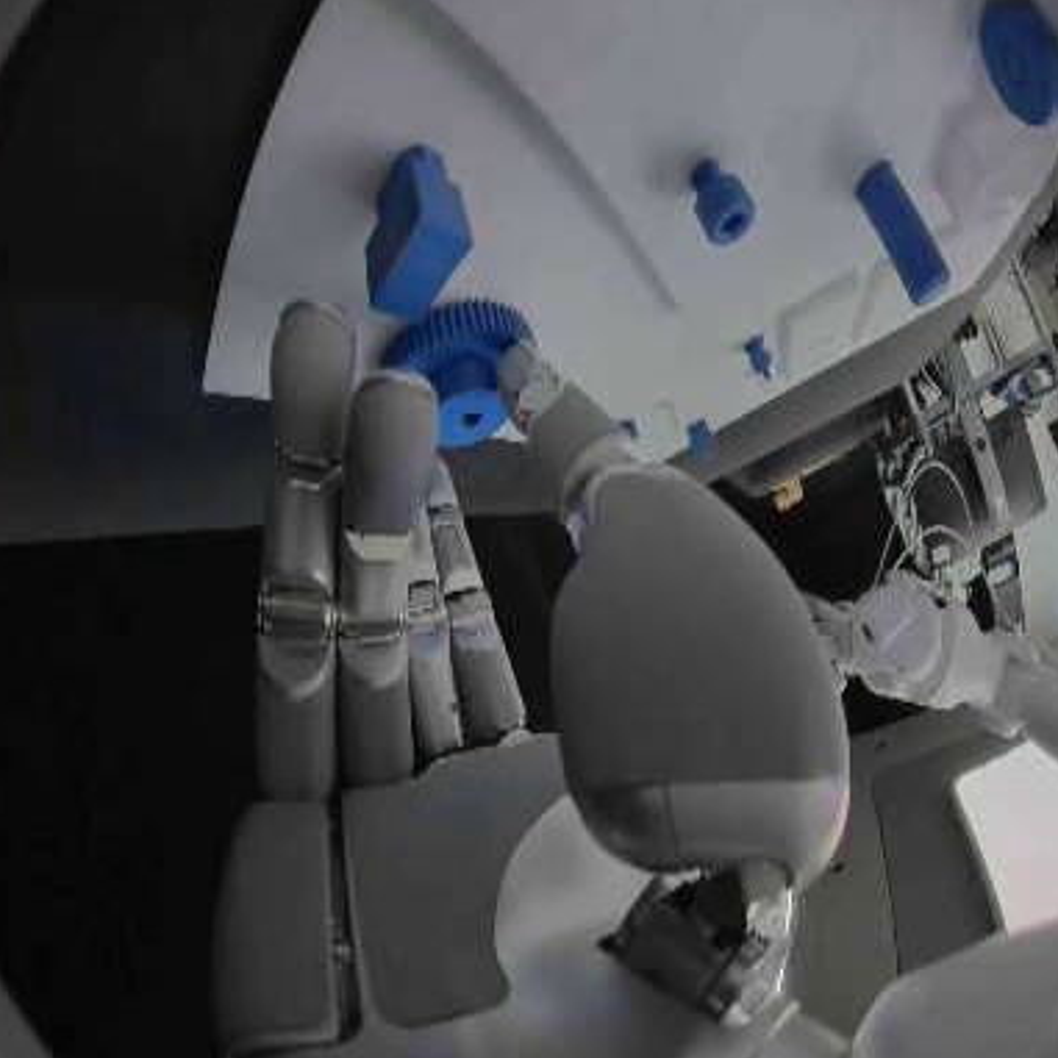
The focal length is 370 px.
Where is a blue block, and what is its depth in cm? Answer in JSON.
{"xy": [423, 231], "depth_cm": 5.7}
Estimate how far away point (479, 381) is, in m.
0.122
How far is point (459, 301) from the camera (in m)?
0.114
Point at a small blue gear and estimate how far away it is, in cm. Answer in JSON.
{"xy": [459, 345], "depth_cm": 11.9}
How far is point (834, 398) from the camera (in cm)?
41.4
